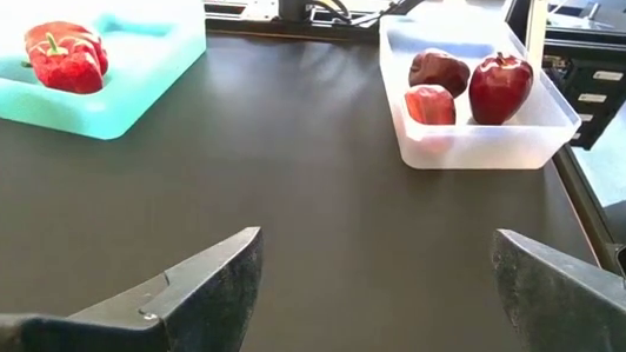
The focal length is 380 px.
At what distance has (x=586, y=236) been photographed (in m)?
0.359

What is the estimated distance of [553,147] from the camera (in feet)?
1.279

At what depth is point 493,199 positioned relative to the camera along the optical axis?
390 mm

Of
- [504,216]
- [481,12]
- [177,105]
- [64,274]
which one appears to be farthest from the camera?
[481,12]

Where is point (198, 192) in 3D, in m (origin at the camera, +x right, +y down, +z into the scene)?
(-0.115, 0.017, 0.391)

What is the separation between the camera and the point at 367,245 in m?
0.349

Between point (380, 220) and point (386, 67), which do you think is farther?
point (386, 67)

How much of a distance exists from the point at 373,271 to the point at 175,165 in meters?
0.238

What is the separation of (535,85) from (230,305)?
1.576ft

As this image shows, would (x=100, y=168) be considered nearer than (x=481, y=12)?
Yes

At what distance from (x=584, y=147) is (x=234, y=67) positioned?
2.113ft

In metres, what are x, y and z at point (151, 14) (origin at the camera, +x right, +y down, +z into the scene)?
(-0.246, -0.246, 0.599)

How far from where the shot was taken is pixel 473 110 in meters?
0.460

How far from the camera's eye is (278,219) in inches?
14.52

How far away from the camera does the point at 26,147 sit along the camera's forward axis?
435 mm

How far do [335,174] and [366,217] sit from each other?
0.211ft

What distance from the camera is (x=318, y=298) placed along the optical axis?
311 millimetres

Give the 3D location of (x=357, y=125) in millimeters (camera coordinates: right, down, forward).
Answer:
(55, -63, 473)

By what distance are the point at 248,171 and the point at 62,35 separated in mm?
278

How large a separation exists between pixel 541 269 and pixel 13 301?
0.372 metres

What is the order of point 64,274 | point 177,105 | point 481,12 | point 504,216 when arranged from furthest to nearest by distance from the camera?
point 481,12 → point 177,105 → point 504,216 → point 64,274

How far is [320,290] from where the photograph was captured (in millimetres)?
316

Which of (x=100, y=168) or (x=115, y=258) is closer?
(x=115, y=258)
